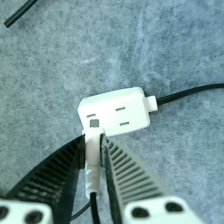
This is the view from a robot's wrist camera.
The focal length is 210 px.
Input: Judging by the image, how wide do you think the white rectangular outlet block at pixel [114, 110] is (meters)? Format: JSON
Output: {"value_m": 0.033}
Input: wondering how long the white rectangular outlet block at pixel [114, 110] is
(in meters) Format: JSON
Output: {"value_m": 0.057}
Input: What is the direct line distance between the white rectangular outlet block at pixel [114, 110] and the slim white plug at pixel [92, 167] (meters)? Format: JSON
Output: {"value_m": 0.043}
